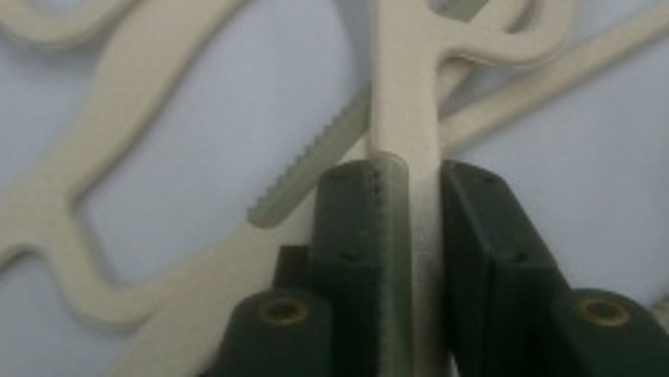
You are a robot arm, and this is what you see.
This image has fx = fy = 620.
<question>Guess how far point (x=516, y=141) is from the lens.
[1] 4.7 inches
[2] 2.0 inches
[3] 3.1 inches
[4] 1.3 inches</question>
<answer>1</answer>
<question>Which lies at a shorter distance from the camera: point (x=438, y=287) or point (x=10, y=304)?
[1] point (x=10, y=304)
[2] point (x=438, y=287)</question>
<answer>2</answer>
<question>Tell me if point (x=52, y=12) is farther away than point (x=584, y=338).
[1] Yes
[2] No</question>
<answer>1</answer>
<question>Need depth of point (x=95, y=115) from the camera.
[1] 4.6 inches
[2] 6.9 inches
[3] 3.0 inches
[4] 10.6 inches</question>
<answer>1</answer>
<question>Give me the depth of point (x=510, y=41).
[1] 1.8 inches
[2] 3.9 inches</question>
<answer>2</answer>
